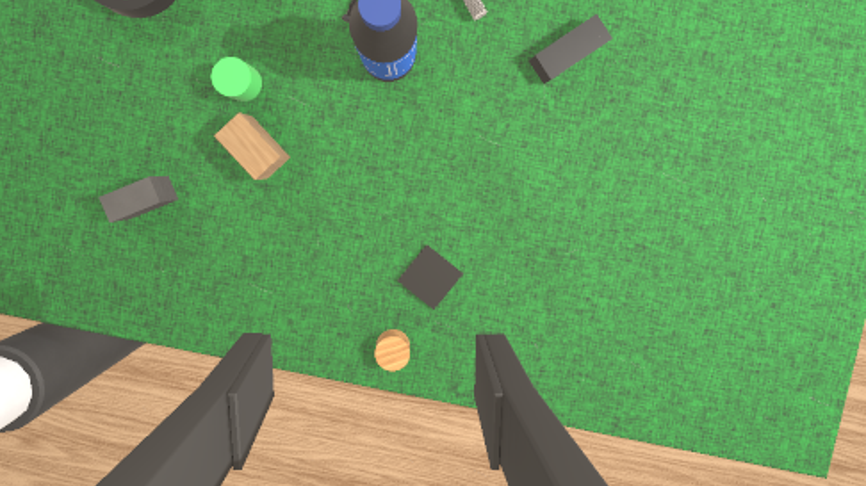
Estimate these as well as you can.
how much to move the arm left or right and up or down so it lines up with the cylinder seen at <236, 79>
I need it in centimetres.
Answer:
left 15.1 cm / up 10.4 cm
Going 10 cm along the direction the fingers point: short of the block seen at <138, 198> still? (Y/N)
Answer:
Y
Current distance from fingertips to the block seen at <571, 48>? I need it in centimetres.
Answer:
39.1 cm
What is the distance that the fingertips are from the block seen at <252, 146>? I need it in centimetres.
Answer:
33.0 cm
The bottle — how far ahead of the fingertips along the approach axis? I need it in centimetres.
Answer:
22.1 cm
How far ahead along the tool axis is point <433, 161> from the TCP? I need it in centimetres.
Answer:
33.5 cm
